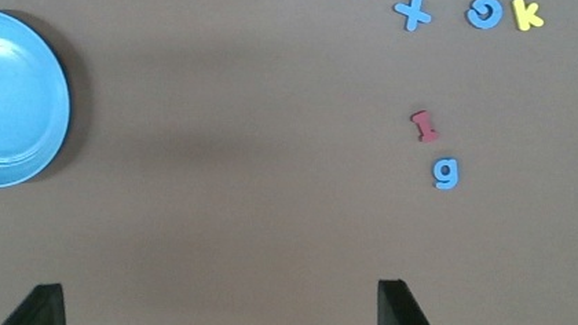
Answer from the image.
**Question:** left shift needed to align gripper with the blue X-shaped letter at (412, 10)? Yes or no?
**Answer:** No

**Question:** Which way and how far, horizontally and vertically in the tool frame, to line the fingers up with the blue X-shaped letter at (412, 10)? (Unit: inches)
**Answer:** Right by 6.7 in, then up by 4.0 in

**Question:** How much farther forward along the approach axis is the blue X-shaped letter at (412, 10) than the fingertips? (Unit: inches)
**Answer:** 15.2 in

